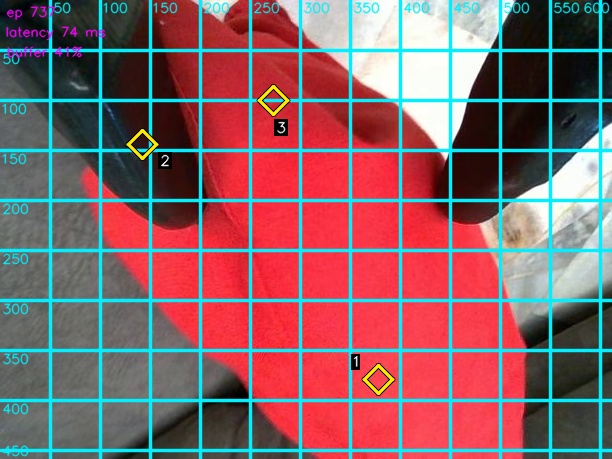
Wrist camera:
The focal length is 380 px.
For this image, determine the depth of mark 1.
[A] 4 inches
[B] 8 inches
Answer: A
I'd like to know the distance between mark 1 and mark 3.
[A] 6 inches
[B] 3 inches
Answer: B
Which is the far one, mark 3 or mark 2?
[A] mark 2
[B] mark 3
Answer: B
